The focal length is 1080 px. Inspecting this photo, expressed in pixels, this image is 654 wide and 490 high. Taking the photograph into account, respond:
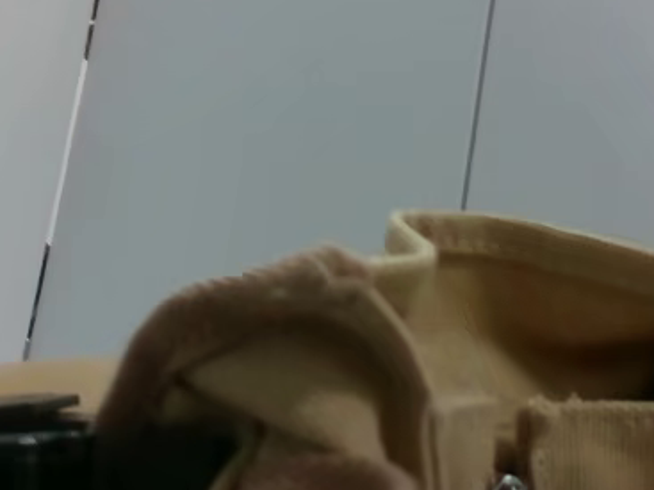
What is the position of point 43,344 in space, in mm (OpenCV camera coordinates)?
(-229, 81, 885)

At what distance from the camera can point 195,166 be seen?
816 millimetres

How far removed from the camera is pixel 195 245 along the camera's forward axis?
797 mm

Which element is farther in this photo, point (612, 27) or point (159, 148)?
point (159, 148)

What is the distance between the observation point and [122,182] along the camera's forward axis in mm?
868

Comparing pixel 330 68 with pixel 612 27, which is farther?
pixel 330 68

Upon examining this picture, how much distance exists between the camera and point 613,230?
585 millimetres

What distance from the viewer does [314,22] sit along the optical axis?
77.0cm

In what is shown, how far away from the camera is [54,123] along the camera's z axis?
91.4 centimetres

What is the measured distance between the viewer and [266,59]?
0.79 meters

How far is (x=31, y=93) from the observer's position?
898 mm

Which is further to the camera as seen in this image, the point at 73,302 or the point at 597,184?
the point at 73,302

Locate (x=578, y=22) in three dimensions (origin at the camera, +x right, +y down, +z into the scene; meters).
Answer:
(0.148, -0.131, 0.631)

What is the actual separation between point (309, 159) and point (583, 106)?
205mm

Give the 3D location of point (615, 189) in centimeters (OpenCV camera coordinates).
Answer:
(15.9, -3.0, 59.0)

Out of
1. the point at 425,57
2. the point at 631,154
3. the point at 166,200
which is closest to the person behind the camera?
the point at 631,154

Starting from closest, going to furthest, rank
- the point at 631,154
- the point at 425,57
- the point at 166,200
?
the point at 631,154 < the point at 425,57 < the point at 166,200

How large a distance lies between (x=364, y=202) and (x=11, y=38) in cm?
36.0

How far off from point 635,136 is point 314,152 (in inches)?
9.18

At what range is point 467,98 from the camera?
0.67m

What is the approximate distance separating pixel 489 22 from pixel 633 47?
10.2cm

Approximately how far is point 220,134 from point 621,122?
0.32 metres

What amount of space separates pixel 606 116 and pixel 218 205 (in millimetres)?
305
